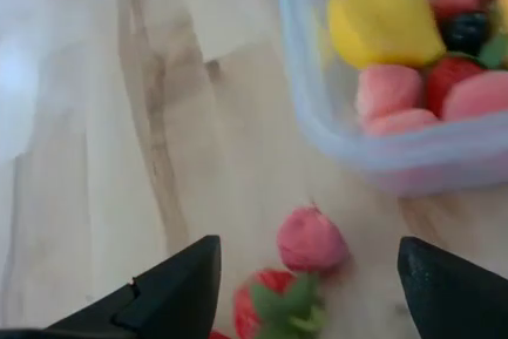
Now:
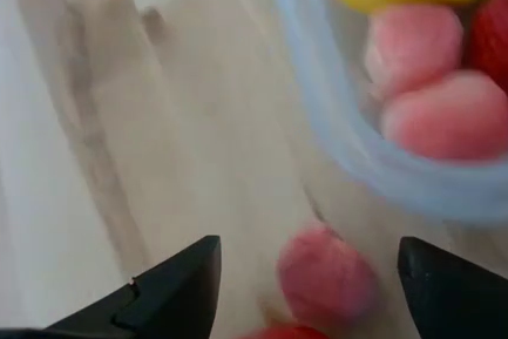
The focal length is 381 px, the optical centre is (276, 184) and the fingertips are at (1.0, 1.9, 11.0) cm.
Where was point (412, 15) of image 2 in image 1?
[386, 70]
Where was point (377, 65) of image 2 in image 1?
[361, 102]
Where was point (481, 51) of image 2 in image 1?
[430, 97]
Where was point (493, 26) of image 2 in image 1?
[437, 80]
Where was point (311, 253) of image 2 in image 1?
[300, 219]
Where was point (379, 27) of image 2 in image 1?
[365, 77]
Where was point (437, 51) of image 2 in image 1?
[399, 93]
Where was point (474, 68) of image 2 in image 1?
[424, 106]
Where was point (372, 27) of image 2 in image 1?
[362, 78]
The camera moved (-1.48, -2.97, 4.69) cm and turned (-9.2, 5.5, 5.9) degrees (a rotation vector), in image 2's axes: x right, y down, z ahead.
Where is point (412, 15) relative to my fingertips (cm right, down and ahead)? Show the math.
Same point in image 1: (386, 70)
Lens distortion: small
With the camera's turn undone = (386, 70) rotated by (9.2, -5.5, -5.9) degrees = (337, -7)
Disparity in x = 337 - 412 = -75 px
Pixels from centre = 337 - 276 = 61 px
Depth = (focal length * move right - pixels from centre * move ahead) / disparity = (381 * (-1.48) - 61 * 4.69) / (-75) = (-563.88 - 286.09) / (-75) = -849.97 / (-75) = 11.3 cm
Right of the camera = (x - centre x) * depth / focal length = (412 - 276) * 11.3 / 381 = 4.0 cm
Down from the camera = (y - centre y) * depth / focal length = (15 - 184) * 11.3 / 381 = -5.0 cm
From the fingertips = (right, down, depth) - fingertips = (4.0, -5.0, 11.3) - (1.0, 1.9, 11.0) = (3.0, -6.9, 0.3) cm
Is that point where the fingertips would close? no
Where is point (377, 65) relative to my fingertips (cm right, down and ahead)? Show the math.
Same point in image 1: (361, 102)
Lens distortion: small
With the camera's turn undone = (361, 102) rotated by (9.2, -5.5, -5.9) degrees = (314, 30)
Disparity in x = 314 - 377 = -63 px
Pixels from centre = 314 - 276 = 38 px
Depth = (focal length * move right - pixels from centre * move ahead) / disparity = (381 * (-1.48) - 38 * 4.69) / (-63) = (-563.88 - 178.22) / (-63) = -742.1 / (-63) = 11.8 cm
Right of the camera = (x - centre x) * depth / focal length = (377 - 276) * 11.8 / 381 = 3.1 cm
Down from the camera = (y - centre y) * depth / focal length = (65 - 184) * 11.8 / 381 = -3.7 cm
From the fingertips = (right, down, depth) - fingertips = (3.1, -3.7, 11.8) - (1.0, 1.9, 11.0) = (2.1, -5.6, 0.8) cm
Is that point where the fingertips would close? no
